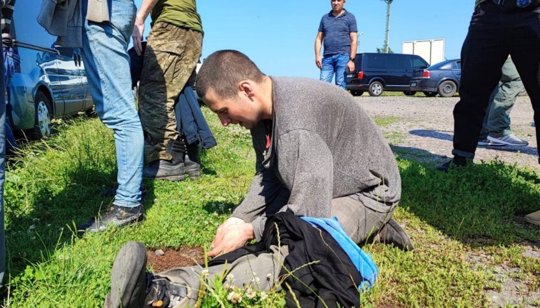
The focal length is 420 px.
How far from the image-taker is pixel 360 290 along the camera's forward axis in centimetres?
205

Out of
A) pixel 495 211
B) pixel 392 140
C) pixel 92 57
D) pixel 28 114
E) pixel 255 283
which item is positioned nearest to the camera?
pixel 255 283

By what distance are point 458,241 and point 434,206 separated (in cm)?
62

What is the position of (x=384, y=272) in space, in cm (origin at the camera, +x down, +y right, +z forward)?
(64, 63, 231)

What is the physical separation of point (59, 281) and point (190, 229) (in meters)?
1.06

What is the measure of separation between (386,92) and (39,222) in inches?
918

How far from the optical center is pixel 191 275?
1.91 metres

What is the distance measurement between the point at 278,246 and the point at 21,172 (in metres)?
2.90

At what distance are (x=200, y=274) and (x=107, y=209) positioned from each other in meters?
1.37

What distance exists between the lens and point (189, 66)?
4.09m

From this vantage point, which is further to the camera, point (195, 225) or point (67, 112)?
point (67, 112)

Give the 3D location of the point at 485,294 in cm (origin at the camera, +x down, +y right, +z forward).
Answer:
(72, 110, 215)

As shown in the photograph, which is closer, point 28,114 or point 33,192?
point 33,192

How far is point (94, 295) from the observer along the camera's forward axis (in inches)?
75.9

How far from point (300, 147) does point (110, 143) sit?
11.2 feet

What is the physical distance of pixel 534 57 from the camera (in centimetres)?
346

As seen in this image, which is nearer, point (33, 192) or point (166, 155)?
point (33, 192)

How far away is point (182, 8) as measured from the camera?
4000mm

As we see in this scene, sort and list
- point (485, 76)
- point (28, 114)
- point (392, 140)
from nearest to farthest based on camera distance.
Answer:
point (485, 76), point (28, 114), point (392, 140)

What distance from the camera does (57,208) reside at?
326 cm

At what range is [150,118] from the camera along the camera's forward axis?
13.4 ft

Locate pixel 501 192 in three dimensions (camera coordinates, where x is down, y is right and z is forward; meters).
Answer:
(0.33, 1.99, 3.64)

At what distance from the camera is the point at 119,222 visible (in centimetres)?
281
